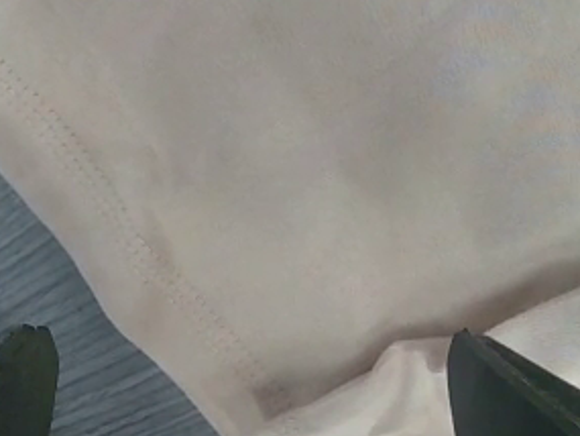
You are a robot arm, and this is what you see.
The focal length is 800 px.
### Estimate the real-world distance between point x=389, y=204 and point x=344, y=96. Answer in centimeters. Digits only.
2.6

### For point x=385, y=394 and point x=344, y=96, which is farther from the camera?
point x=385, y=394

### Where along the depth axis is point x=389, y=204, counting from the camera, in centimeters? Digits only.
17.9

